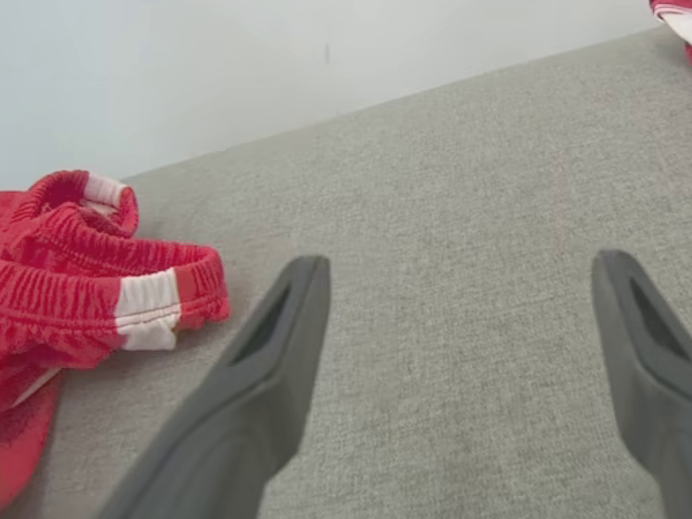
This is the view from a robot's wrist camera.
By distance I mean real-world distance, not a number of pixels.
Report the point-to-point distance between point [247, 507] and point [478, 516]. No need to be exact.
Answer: It's about 11 centimetres.
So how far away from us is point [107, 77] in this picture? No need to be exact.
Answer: The depth is 66 centimetres.
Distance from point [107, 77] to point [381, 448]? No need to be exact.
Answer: That's roughly 55 centimetres.
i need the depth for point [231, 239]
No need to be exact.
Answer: That's 34 centimetres.
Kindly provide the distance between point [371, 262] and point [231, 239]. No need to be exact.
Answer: My estimate is 9 centimetres.
